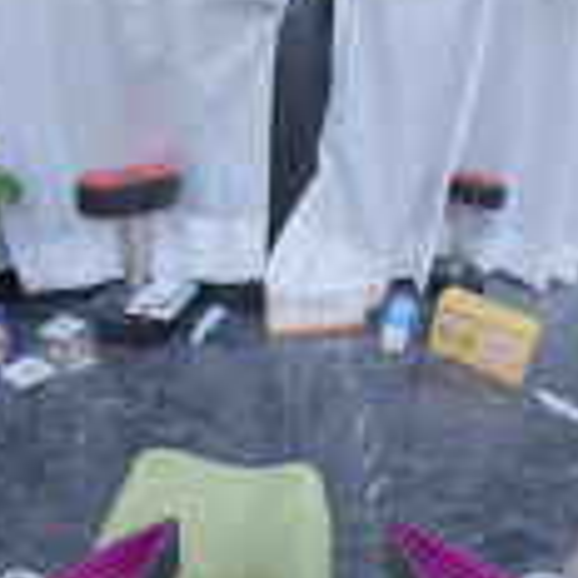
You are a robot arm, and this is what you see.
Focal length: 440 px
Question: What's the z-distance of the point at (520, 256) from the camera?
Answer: Looks like 0.998 m.

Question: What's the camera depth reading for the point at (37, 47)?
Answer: Maybe 0.486 m.

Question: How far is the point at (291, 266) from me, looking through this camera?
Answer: The point at (291, 266) sits about 0.736 m away.

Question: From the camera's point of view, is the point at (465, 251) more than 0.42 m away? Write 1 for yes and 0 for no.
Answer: 1

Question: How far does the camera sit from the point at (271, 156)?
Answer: Its depth is about 0.665 m.

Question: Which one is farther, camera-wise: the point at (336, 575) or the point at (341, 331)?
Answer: My answer is the point at (341, 331).

